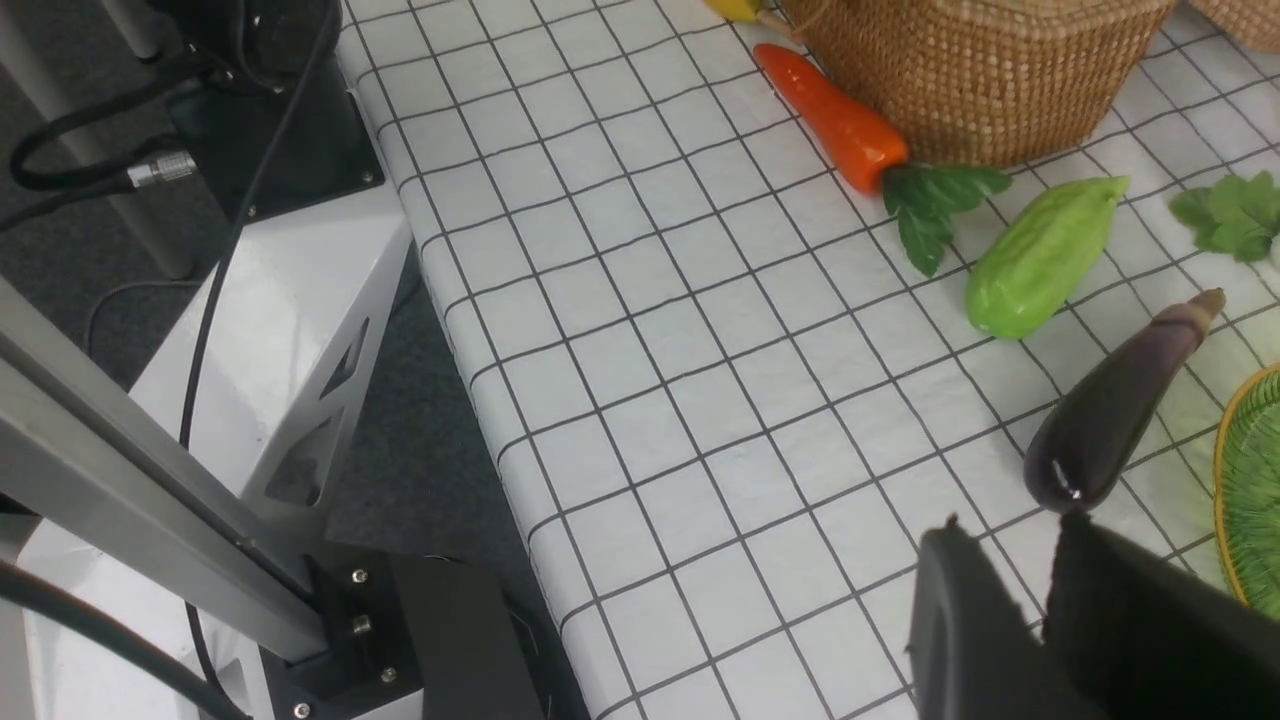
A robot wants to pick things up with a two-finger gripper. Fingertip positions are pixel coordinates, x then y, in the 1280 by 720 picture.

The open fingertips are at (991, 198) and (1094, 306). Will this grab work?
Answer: No

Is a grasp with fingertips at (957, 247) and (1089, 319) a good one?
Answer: Yes

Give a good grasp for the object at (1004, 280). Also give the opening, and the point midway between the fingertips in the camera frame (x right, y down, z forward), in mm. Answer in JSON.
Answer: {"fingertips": [[971, 246], [1092, 293]], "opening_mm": 71, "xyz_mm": [215, -62, 528]}

